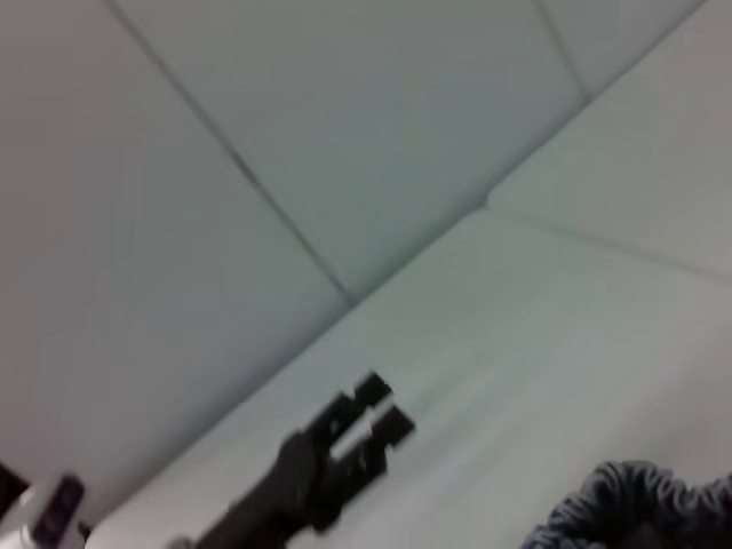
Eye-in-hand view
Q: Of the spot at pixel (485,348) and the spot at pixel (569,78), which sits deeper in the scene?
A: the spot at pixel (569,78)
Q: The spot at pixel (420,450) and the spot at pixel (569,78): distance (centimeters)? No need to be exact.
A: 50 centimeters
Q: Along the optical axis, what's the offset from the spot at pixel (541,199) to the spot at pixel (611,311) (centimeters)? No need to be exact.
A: -18 centimeters
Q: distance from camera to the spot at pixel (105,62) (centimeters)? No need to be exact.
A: 62 centimeters
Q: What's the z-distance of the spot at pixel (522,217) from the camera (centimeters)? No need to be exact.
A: 73 centimeters
